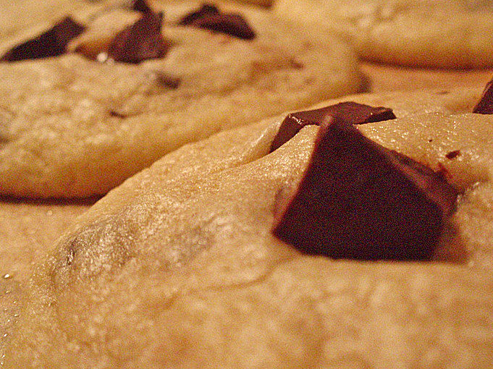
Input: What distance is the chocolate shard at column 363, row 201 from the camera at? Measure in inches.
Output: Somewhere near 3 inches.
